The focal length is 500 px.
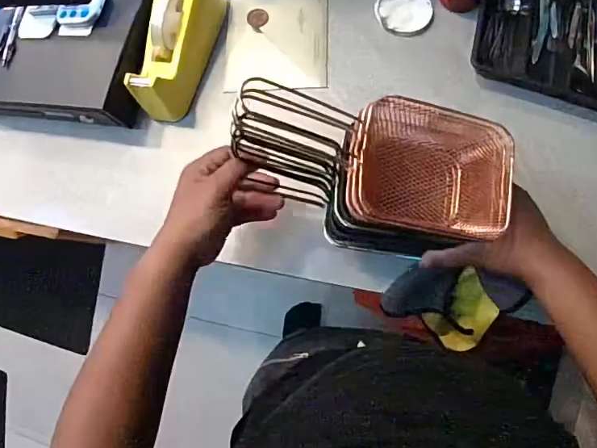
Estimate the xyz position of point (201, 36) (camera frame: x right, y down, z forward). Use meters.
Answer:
(-0.136, -0.256, 0.637)

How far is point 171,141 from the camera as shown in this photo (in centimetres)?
64.8

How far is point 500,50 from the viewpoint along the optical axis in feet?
2.03

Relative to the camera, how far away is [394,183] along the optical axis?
1.453 feet

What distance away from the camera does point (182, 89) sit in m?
0.64

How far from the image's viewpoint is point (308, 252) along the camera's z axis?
0.61m

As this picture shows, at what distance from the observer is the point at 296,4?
64.4 centimetres

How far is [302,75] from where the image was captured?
2.089 feet

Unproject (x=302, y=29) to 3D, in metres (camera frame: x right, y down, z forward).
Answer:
(0.002, -0.265, 0.642)

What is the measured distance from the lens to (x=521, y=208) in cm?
46.4

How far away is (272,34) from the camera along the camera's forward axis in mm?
643
